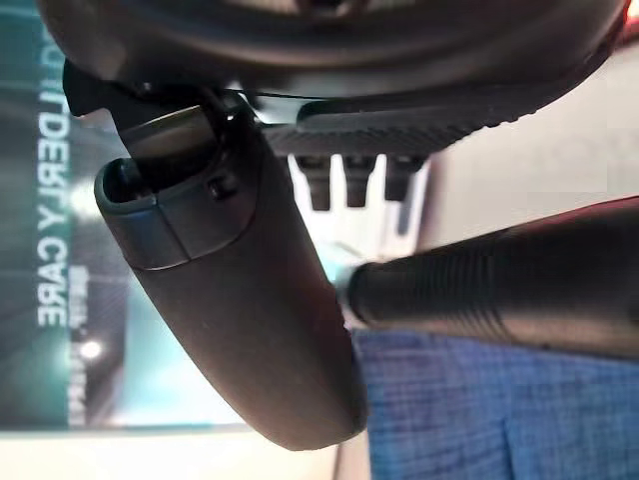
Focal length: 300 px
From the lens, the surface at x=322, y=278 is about 6.7 cm away.
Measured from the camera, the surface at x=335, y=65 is 4.8 cm away.
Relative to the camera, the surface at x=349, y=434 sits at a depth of 7.5 cm.
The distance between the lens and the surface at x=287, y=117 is 6.7 cm.
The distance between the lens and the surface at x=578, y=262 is 7.1 cm.
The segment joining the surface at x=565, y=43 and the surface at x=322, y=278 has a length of 5.8 cm.
